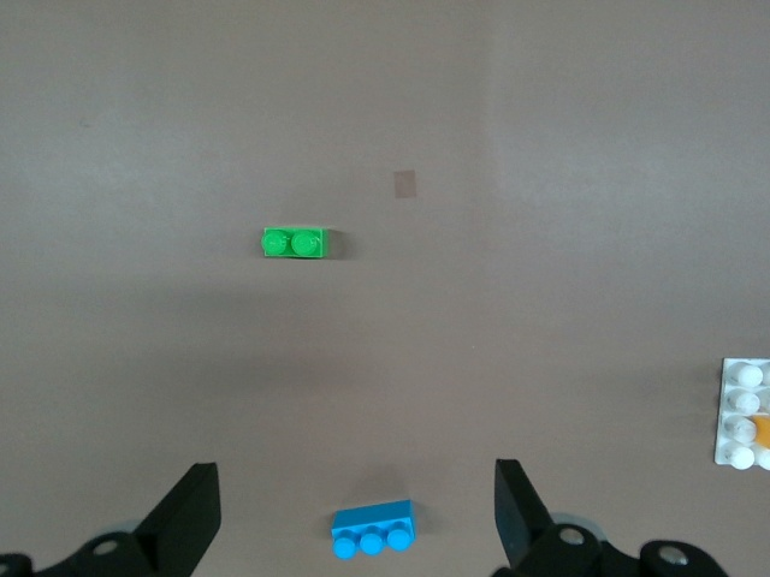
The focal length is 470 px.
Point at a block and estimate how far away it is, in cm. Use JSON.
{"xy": [373, 528], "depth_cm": 53.6}
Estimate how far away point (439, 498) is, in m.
0.568
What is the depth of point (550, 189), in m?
0.516
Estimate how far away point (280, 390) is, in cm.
56.1
